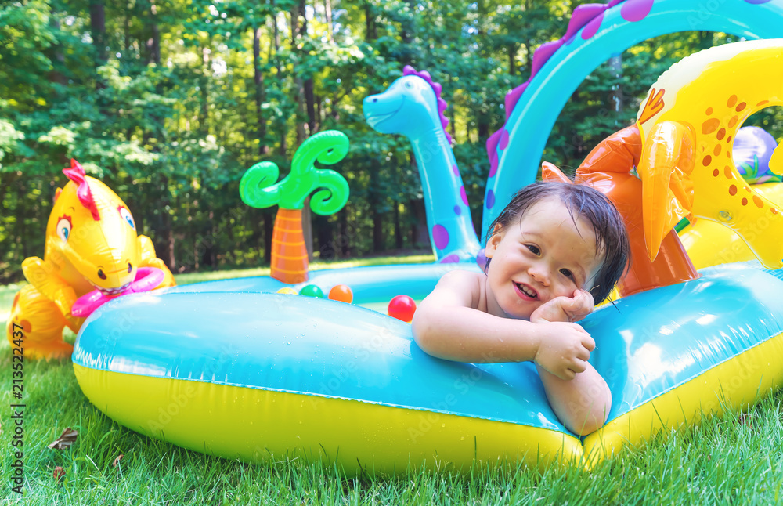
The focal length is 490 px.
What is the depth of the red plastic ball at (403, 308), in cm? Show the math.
Edges: (389, 302), (414, 312)
Actual size: about 15.3 cm
Apparent size = sqrt((414 - 389)^2 + (312 - 302)^2) = 27 px
Depth = focal length * actual size / apparent size = 490 * 15.3 / 27 = 277.7 cm
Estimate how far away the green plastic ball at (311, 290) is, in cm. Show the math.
Edges: (299, 291), (323, 294)
Actual size: about 16.0 cm
Apparent size = sqrt((323 - 299)^2 + (294 - 291)^2) = 24 px
Depth = focal length * actual size / apparent size = 490 * 16.0 / 24 = 326.7 cm
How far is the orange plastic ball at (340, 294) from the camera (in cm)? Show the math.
Edges: (328, 295), (353, 295)
Actual size: about 16.6 cm
Apparent size = 353 - 328 = 25 px
Depth = focal length * actual size / apparent size = 490 * 16.6 / 25 = 325.4 cm
